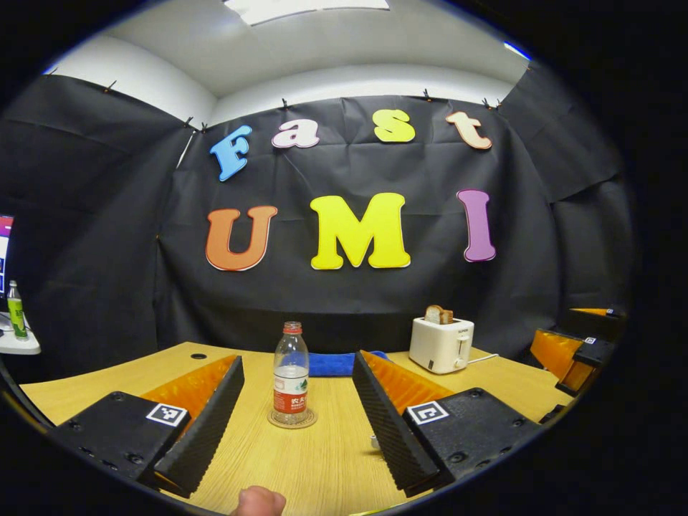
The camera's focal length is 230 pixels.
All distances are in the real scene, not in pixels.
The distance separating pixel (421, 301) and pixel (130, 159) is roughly 134.2 centimeters.
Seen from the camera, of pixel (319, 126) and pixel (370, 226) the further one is pixel (319, 126).
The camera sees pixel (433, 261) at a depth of 70.8 centimeters.
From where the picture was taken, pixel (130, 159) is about 58.5 centimeters away.
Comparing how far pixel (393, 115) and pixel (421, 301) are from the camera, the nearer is pixel (421, 301).
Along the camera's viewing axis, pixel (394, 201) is 76.5 centimeters out.
